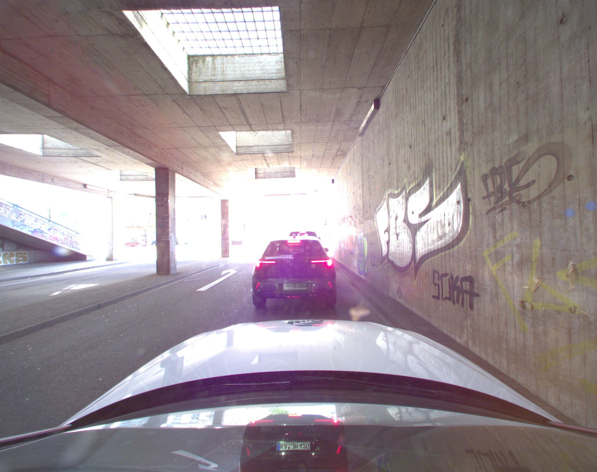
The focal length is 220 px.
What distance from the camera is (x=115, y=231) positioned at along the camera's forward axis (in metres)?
15.8

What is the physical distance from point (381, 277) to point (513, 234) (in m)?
3.71

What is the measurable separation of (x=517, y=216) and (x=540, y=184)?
12.9 inches

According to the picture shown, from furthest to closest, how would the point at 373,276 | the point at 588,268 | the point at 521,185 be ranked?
the point at 373,276 > the point at 521,185 > the point at 588,268

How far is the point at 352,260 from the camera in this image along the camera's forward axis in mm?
8987

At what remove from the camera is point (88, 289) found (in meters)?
6.83

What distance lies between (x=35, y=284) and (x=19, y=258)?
9012 mm

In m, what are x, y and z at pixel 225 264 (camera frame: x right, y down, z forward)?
(-4.18, 1.62, 12.18)

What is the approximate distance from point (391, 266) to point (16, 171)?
16.7m

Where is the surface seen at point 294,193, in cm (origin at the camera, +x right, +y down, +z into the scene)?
(-63, -322, 1776)

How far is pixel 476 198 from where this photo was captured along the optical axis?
2599mm

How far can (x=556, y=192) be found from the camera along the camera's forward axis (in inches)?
70.8

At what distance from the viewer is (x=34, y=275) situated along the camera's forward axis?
1015 cm

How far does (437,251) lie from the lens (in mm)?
3339

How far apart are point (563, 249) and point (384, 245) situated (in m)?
3.76

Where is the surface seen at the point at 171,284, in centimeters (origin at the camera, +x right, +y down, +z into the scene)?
(-428, 160, 726)

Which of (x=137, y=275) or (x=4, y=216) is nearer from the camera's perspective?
(x=137, y=275)

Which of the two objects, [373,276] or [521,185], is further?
[373,276]

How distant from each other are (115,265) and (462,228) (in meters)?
18.3

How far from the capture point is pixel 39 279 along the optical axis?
29.7ft

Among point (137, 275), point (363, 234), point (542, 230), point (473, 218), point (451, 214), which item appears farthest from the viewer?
point (137, 275)

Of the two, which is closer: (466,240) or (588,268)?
(588,268)

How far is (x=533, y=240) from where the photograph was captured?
1.97 m
